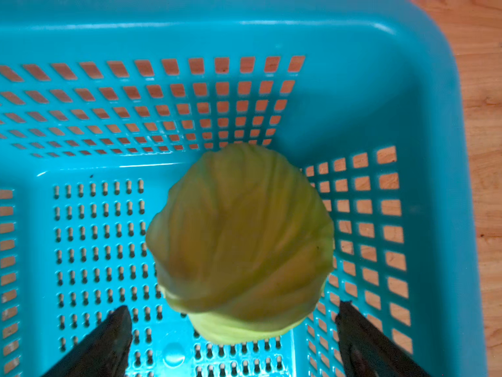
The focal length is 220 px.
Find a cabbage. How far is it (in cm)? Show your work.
Location: (241, 238)
Edges: (176, 183), (312, 311)
Size in pixels = √((312 − 176)² + (311 − 183)²) = 187 px
True size ≈ 8.6 cm
Depth = focal length × true size / size in pixels = 220 × 8.6 / 187 = 10.1 cm
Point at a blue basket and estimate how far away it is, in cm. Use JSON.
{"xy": [30, 41], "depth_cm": 7.6}
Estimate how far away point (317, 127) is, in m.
0.128
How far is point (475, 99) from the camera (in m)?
0.193
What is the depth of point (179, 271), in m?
0.096
